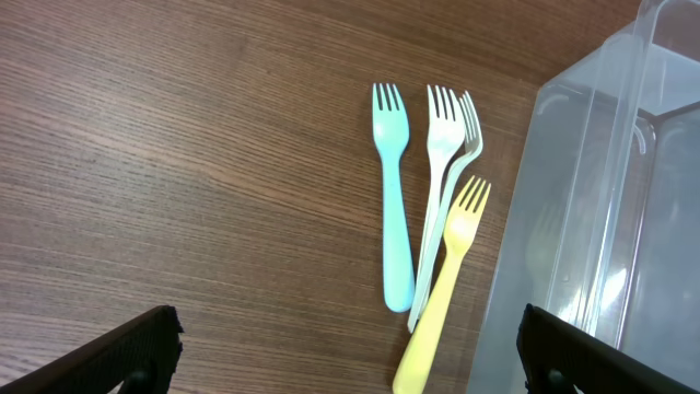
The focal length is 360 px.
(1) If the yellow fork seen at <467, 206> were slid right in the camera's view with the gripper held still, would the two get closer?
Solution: No.
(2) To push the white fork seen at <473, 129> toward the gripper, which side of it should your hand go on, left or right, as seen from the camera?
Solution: Right.
